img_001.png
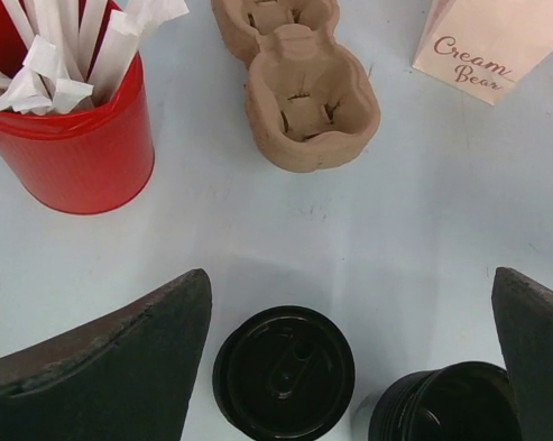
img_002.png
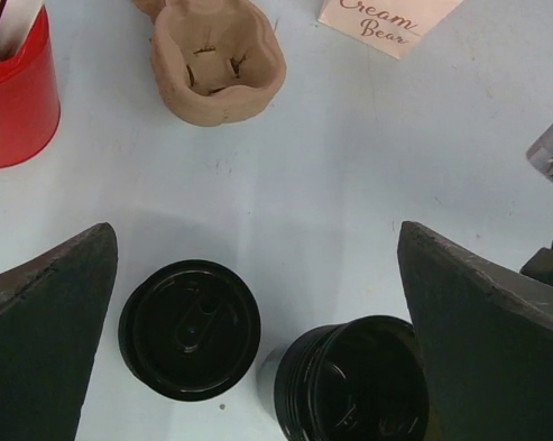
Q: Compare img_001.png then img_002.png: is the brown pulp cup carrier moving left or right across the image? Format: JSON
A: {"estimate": "left"}
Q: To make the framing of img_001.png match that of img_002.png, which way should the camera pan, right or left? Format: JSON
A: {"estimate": "right"}
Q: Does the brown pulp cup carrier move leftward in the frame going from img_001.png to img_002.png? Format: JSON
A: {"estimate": "yes"}
